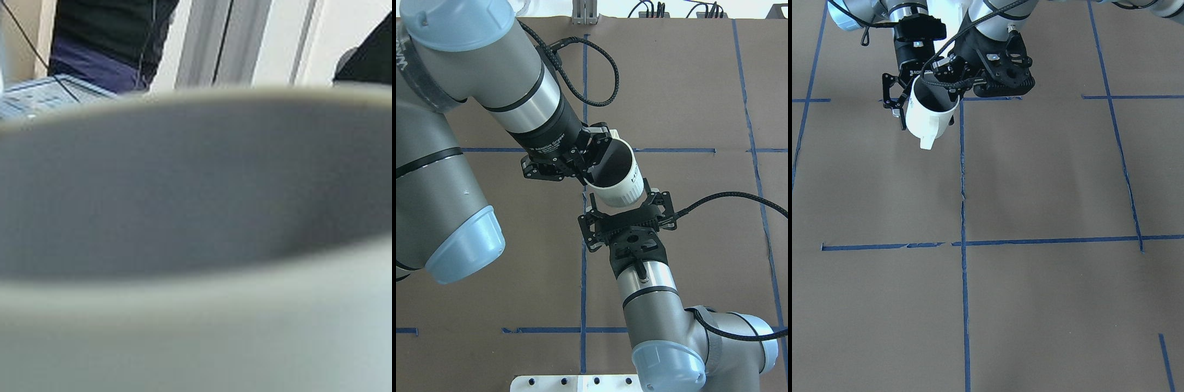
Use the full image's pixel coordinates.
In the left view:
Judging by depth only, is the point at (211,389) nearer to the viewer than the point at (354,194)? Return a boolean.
True
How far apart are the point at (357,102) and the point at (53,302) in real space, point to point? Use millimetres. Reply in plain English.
Roughly 76 mm in a straight line.
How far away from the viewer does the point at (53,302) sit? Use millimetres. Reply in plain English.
Its depth is about 75 mm.
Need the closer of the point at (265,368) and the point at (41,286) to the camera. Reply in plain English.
The point at (265,368) is closer to the camera.
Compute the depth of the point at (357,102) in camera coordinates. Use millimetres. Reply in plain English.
Looks like 135 mm.
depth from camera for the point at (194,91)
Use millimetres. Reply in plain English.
Approximately 152 mm.
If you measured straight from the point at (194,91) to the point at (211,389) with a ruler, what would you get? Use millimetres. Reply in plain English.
Somewhere around 84 mm.
